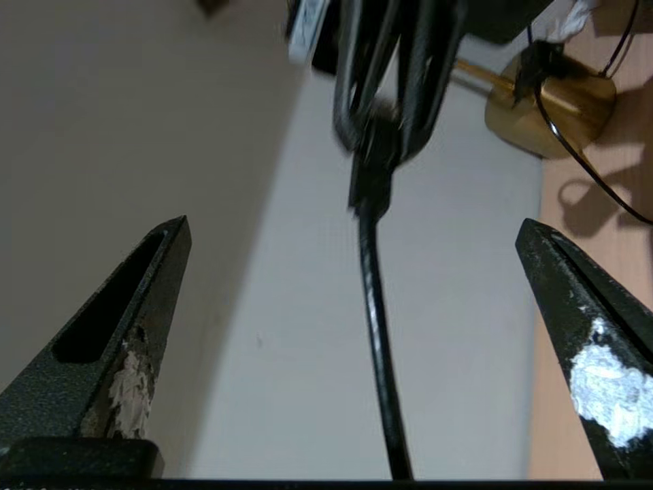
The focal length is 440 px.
Q: please estimate depth for the spot at (538, 150)
Give it in meters.
A: 0.611
Q: Camera-to-spot at (9, 110) range? Give it in meters.
A: 0.386
Q: Find the distance between the spot at (539, 136) and the camera. Give it in meters.
A: 0.582
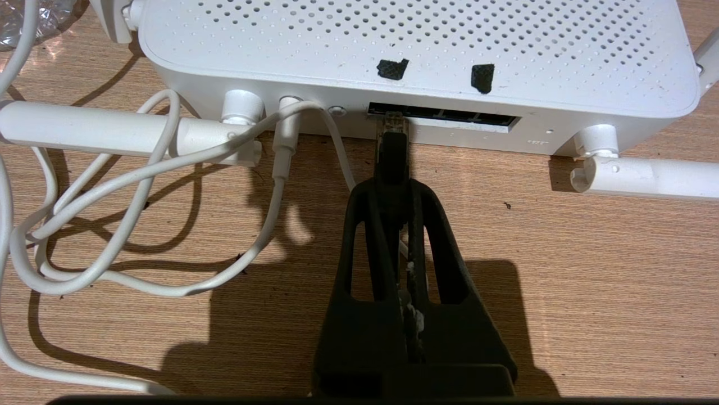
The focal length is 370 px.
Q: please estimate depth for the spot at (235, 160)
Give it in meters.
A: 0.121
Q: Camera-to-spot at (472, 174) range? Give it in meters.
A: 0.151
Q: Find the distance between the spot at (436, 30) and the camera. Give it in meters.
A: 0.125
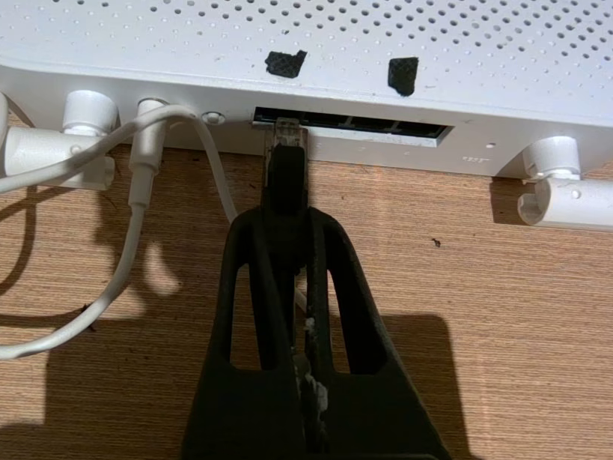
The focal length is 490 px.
Q: please estimate depth for the spot at (385, 289)
Give it in meters.
A: 0.148
Q: Camera-to-spot at (480, 99) range? Give it in meters.
A: 0.133
Q: Find the distance between the spot at (507, 408) and the camera. Give it in meters.
A: 0.143
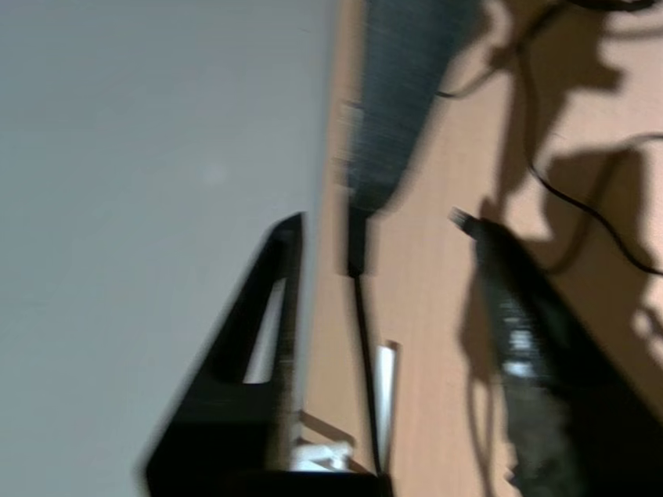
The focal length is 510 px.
Q: please estimate depth for the spot at (549, 0)
Give it in meters.
A: 0.455
Q: Camera-to-spot at (611, 77) range? Give it in meters.
A: 0.408
Q: Find the distance between the spot at (499, 170) and the camera. Give it in meters.
A: 0.477
